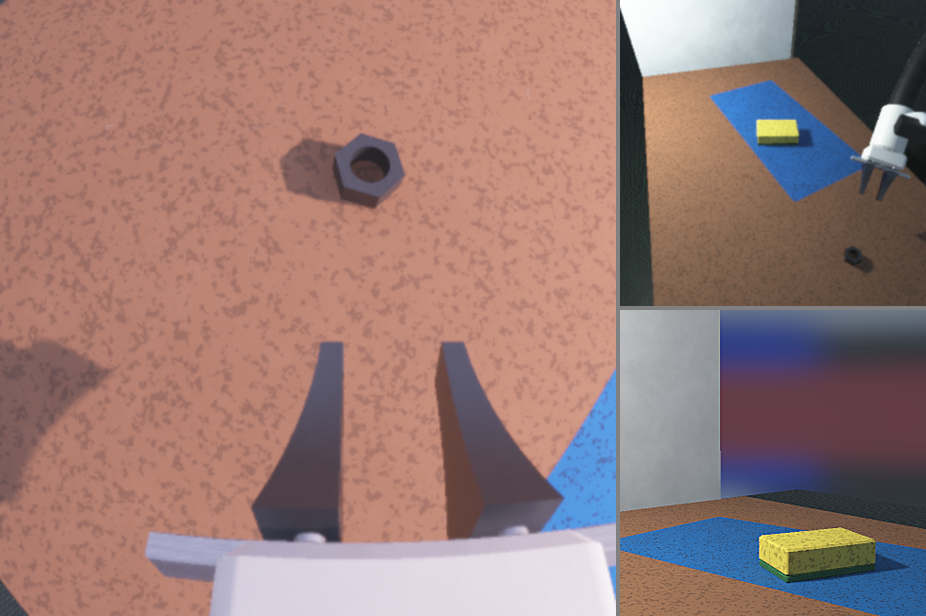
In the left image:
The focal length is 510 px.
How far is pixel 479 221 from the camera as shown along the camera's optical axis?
0.688 feet

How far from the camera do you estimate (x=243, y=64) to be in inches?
8.64

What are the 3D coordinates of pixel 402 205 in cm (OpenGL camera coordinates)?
(4.0, 4.3, -21.0)

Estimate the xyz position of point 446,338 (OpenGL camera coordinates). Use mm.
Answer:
(56, -12, -201)

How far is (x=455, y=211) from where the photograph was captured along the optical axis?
8.28 inches

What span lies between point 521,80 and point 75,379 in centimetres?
24.9

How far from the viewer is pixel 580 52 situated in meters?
0.229

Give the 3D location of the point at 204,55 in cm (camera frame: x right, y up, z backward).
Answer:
(-5.1, 12.0, -22.0)

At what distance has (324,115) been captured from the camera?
8.50 inches

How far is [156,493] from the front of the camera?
0.616 ft

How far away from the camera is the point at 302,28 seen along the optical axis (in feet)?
0.735

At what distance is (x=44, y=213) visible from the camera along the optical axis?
0.205 metres

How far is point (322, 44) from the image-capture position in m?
0.223
